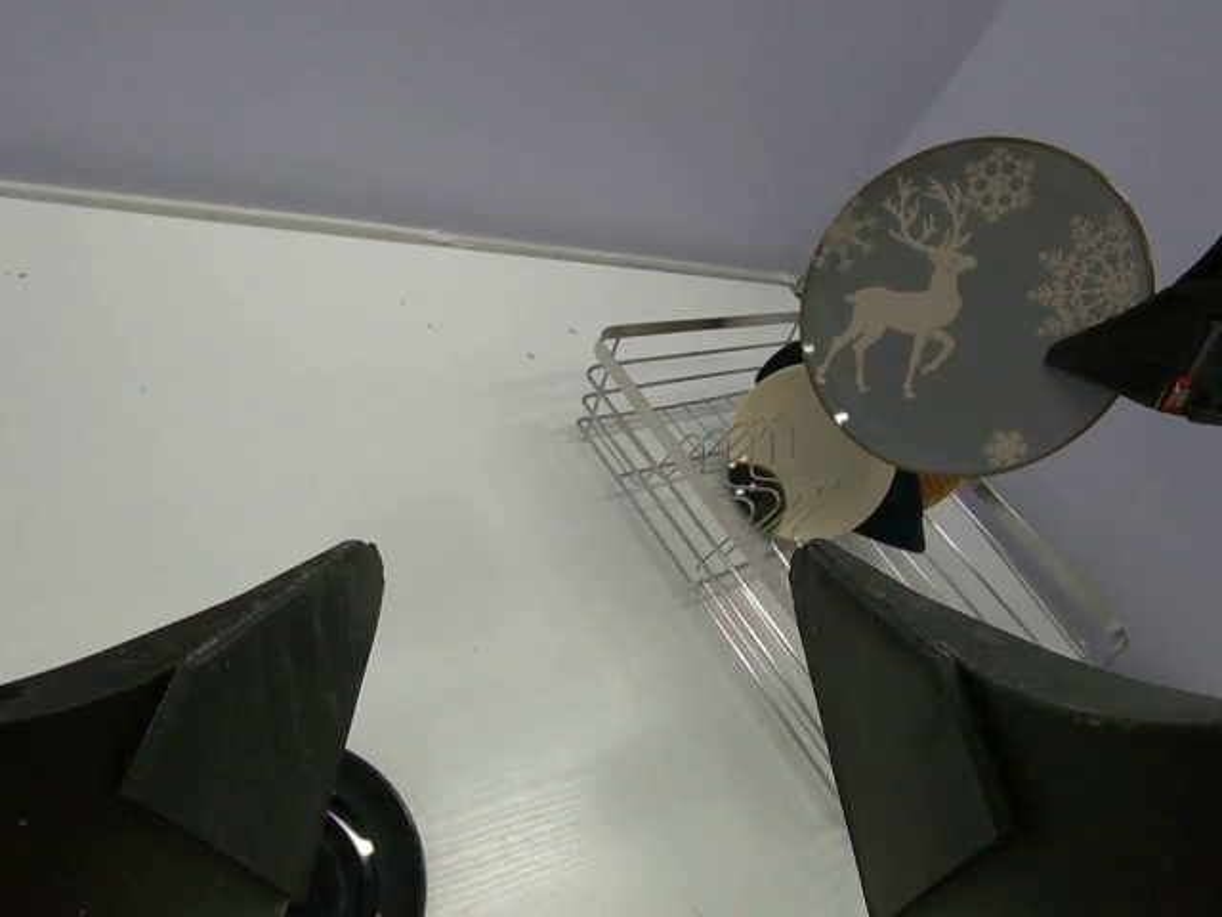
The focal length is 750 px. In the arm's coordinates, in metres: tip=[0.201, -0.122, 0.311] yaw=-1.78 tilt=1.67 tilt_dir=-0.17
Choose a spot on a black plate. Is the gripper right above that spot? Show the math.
Black plate: pixel (371, 854)
Where the gripper would land: below the picture
Error right in the picture ≈ 0.004 m
Error up in the picture ≈ 0.031 m
Picture right, in the arm's axes = (cos(yaw), sin(yaw)) = (cos(-1.78), sin(-1.78)) = (-0.208, -0.978)
Picture up, in the arm's axes = (-sin(yaw), cos(yaw)) = (0.978, -0.208)
Move = error right · picture right + error up · picture up = 0.004 · (-0.208, -0.978) + 0.031 · (0.978, -0.208) = (0.029, -0.010) m
New position = tip + move = (0.201, -0.122) + (0.029, -0.010) = (0.230, -0.132) m
Distance to move = √(0.029² + (-0.010)²) = 0.031 m
Lined up (within 0.02 m)? 0.031 ≥ 0.02, so no
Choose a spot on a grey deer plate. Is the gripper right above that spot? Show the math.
Grey deer plate: pixel (990, 247)
Where the gripper would land: below the picture
Error right in the picture ≈ 0.262 m
Error up in the picture ≈ 0.326 m
Picture right, in the arm's axes = (cos(yaw), sin(yaw)) = (cos(-1.78), sin(-1.78)) = (-0.208, -0.978)
Picture up, in the arm's axes = (-sin(yaw), cos(yaw)) = (0.978, -0.208)
Move = error right · picture right + error up · picture up = 0.262 · (-0.208, -0.978) + 0.326 · (0.978, -0.208) = (0.264, -0.324) m
New position = tip + move = (0.201, -0.122) + (0.264, -0.324) = (0.465, -0.446) m
Distance to move = √(0.264² + (-0.324)²) = 0.418 m
Lined up (within 0.02 m)? 0.418 ≥ 0.02, so no
